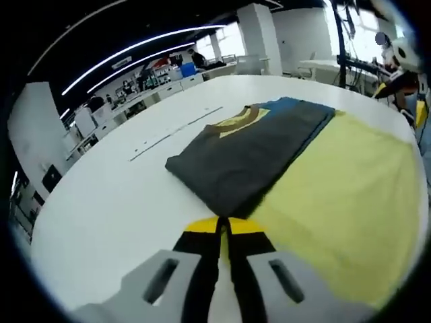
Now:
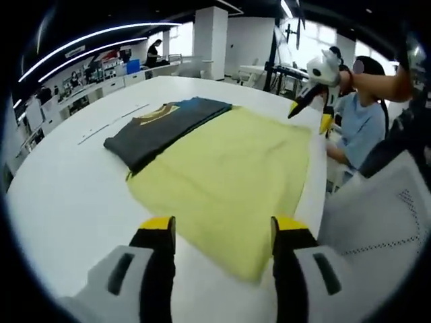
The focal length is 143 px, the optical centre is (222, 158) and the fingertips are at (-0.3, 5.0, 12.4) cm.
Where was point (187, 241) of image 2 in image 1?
out of view
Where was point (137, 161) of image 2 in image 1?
[237, 206]
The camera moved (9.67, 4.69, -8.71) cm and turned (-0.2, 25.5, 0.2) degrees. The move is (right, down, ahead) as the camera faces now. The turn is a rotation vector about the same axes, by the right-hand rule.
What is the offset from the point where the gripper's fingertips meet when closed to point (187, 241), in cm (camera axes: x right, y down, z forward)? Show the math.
Same point in image 1: out of view, so can't triangulate
Depth ~ 13.5 cm
Right of the camera ~ -3.8 cm
Down from the camera ~ 9.1 cm
From the fingertips = (right, down, depth) - fingertips = (-3.8, 9.1, 13.5) - (-0.3, 5.0, 12.4) = (-3.5, 4.1, 1.1) cm
Would closing now pinch that exact spot? no
